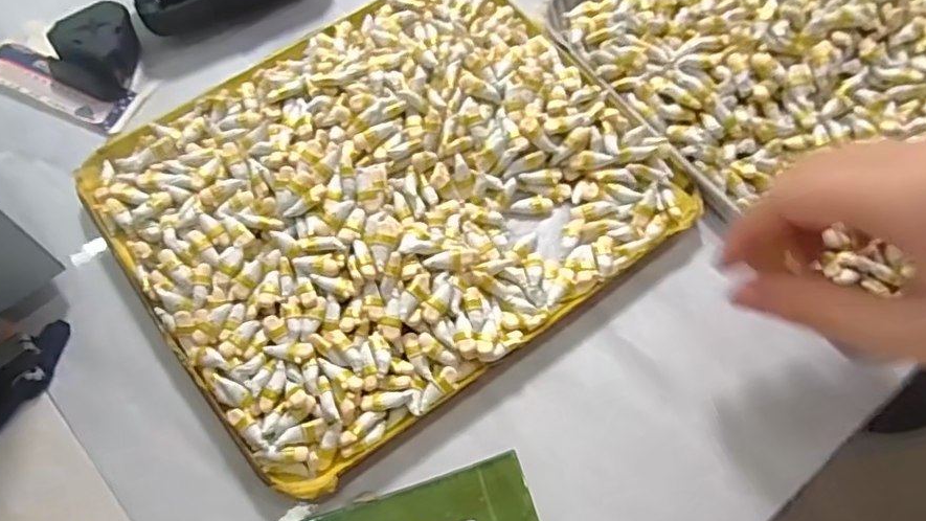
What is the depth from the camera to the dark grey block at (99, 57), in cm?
32.7
